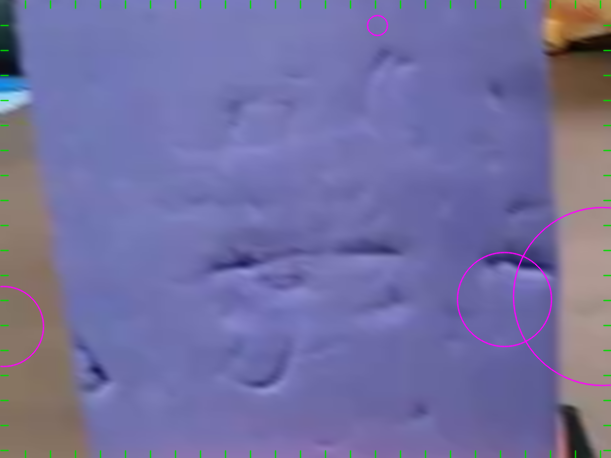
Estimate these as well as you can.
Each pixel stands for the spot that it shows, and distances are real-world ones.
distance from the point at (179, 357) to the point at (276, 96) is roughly 3 cm
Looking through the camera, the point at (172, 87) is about 9 cm away.
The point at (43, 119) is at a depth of 10 cm.
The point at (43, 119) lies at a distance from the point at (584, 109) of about 52 cm.
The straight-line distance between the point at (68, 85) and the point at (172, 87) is 1 cm.
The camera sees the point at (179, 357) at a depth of 10 cm.
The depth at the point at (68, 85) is 10 cm.
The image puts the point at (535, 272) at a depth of 9 cm.
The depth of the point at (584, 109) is 56 cm.
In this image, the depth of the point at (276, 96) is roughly 9 cm.
